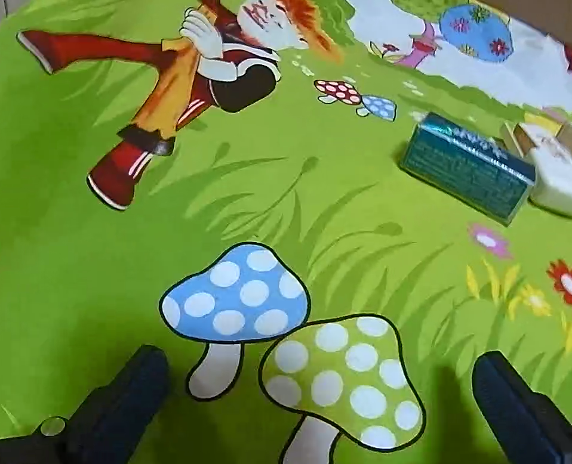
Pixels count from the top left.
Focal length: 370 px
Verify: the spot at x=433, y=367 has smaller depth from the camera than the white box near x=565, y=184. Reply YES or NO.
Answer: YES
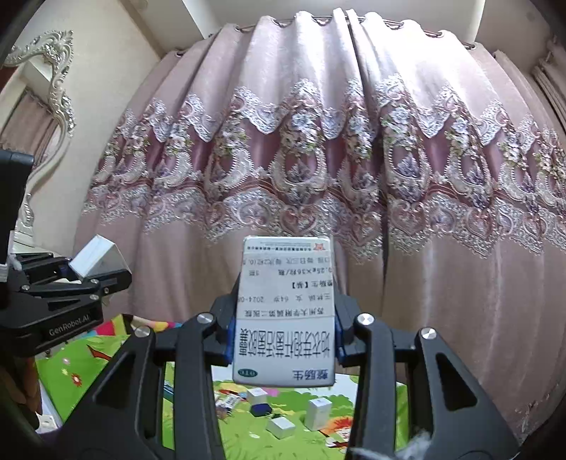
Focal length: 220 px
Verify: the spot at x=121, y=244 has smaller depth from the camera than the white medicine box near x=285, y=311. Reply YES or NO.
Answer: NO
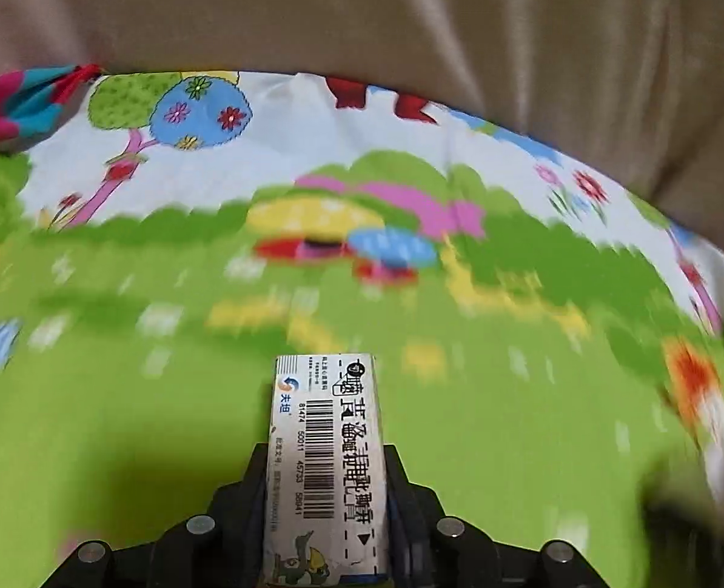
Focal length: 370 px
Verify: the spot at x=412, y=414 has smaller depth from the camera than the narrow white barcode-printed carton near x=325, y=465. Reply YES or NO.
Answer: NO
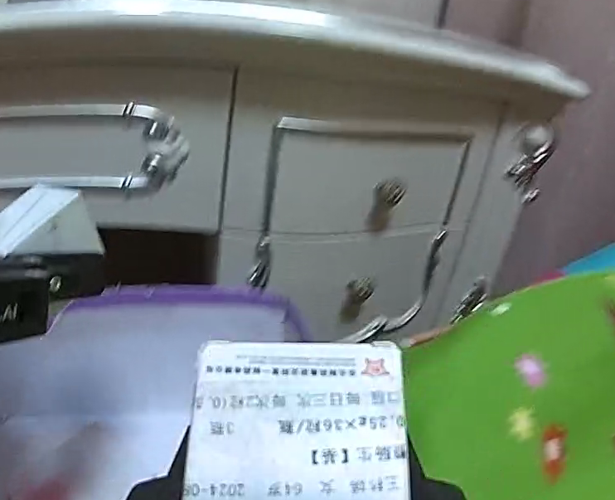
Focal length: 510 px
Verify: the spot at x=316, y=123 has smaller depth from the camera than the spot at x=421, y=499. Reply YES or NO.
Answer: NO
